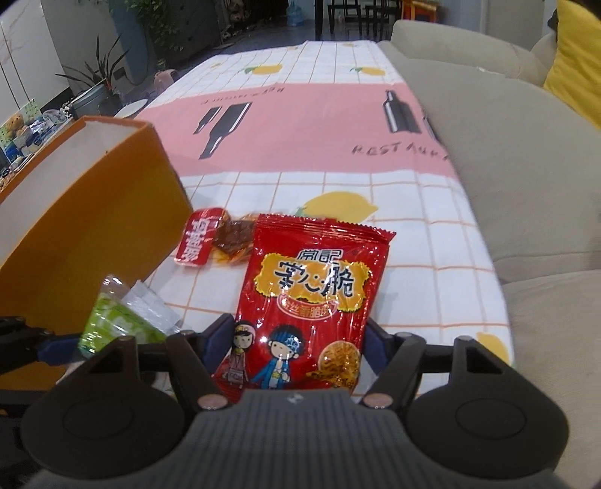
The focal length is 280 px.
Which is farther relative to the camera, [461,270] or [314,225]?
[461,270]

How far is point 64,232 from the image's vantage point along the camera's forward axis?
0.147 meters

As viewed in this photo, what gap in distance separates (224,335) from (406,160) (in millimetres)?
267

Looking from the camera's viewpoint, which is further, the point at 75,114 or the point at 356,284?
the point at 75,114

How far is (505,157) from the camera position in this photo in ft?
0.965

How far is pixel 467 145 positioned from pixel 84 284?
18.09 inches

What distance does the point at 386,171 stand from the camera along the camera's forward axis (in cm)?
28.0

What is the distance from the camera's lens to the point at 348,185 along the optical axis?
10.78 inches

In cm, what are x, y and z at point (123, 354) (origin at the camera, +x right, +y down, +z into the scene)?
(-5.3, 3.1, 7.1)

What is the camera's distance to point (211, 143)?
364 millimetres

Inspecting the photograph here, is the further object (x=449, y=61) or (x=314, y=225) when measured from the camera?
(x=449, y=61)

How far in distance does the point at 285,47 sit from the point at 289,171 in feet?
2.274

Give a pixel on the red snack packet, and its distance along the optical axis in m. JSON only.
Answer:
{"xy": [312, 301], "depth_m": 0.131}

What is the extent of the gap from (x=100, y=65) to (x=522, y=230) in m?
2.381

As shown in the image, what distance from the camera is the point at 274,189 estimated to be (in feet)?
0.934

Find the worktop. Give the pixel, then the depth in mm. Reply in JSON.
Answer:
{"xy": [301, 124], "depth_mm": 363}

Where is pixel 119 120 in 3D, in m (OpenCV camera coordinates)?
(-0.168, -0.126, 0.207)

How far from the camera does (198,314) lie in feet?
0.681

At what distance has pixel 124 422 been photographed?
0.043 meters
